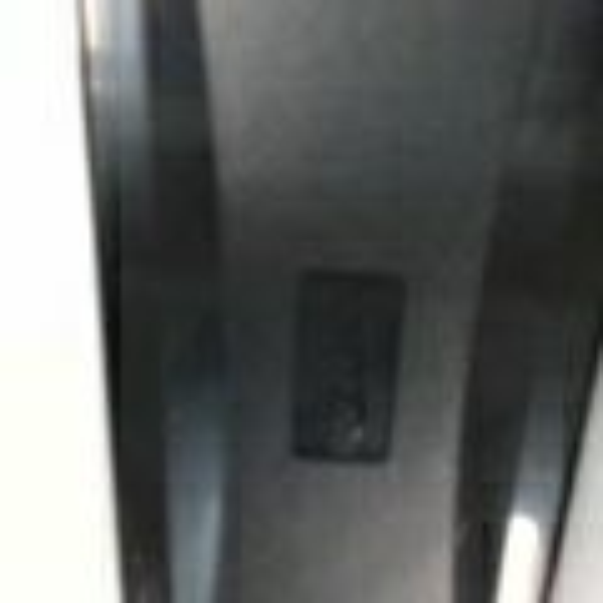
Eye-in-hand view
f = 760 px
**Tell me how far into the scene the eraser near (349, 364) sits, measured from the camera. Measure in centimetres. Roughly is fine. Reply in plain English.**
Relative to the camera, the eraser near (349, 364) sits at a depth of 7 cm.

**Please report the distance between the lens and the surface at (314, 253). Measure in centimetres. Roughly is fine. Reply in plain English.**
The surface at (314, 253) has a depth from the camera of 7 cm.

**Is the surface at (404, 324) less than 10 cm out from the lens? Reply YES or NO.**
YES

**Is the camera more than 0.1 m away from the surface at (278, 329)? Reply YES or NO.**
NO

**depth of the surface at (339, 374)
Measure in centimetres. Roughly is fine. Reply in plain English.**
From the viewpoint of this photo, the surface at (339, 374) is 7 cm away.

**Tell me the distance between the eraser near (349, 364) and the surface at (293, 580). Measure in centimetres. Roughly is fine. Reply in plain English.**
A straight line from the eraser near (349, 364) to the surface at (293, 580) would be 3 cm long.

